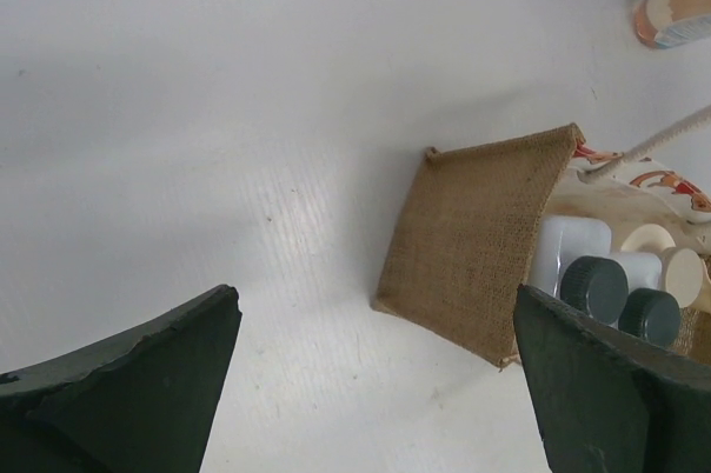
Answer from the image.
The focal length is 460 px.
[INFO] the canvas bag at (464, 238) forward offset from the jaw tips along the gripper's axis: 106mm
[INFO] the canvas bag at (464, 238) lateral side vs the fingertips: right
